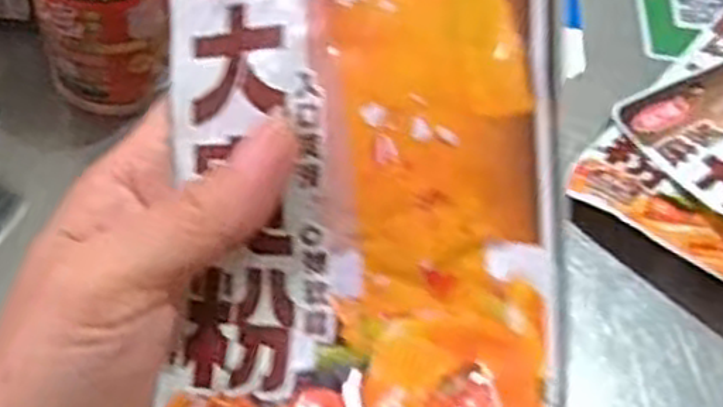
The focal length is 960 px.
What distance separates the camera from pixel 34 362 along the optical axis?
0.196m

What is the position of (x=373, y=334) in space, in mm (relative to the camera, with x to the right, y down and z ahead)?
(2, 28, 212)

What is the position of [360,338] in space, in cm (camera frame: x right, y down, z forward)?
(-0.1, 2.9, 21.3)

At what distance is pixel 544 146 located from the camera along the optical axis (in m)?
0.201

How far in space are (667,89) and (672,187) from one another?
5.5 cm

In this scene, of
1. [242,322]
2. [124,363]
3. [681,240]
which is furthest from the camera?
[681,240]

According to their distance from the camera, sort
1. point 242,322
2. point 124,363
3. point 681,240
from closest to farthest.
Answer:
point 124,363, point 242,322, point 681,240

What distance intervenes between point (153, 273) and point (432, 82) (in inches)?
2.82

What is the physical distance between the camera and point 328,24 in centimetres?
21.3

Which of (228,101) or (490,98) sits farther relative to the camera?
(228,101)

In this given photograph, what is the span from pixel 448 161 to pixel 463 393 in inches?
1.87

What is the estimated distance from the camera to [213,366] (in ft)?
0.726

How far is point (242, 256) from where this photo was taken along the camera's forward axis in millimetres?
225

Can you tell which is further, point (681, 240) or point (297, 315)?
point (681, 240)

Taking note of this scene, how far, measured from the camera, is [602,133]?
42.6 cm

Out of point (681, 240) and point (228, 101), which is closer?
point (228, 101)

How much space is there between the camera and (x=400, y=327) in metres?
0.210

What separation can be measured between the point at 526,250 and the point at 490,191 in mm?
14

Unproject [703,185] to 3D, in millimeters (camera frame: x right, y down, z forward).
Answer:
(137, -8, 411)

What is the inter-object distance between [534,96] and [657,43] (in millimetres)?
288

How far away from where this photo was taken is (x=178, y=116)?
0.750 ft

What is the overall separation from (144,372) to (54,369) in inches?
0.80

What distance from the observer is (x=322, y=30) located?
8.40 inches
